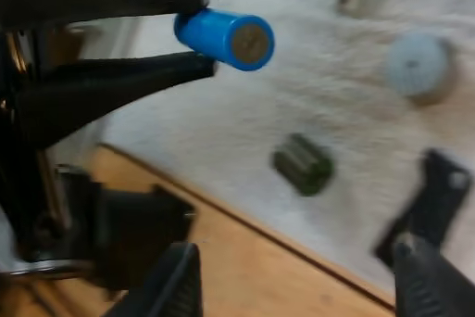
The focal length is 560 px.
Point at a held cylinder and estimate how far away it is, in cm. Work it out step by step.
Position in the image: (227, 40)
Opposite edges: (220, 61), (227, 13)
Span in the image = sqrt((227 - 220)**2 + (61 - 13)**2) = 49 px
Physical span ~ 1.7 cm
Distance = focal length * physical span / span in the image = 560 * 1.7 / 49 = 19.4 cm
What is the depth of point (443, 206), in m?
0.40
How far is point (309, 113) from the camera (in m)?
0.51
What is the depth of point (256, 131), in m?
0.55
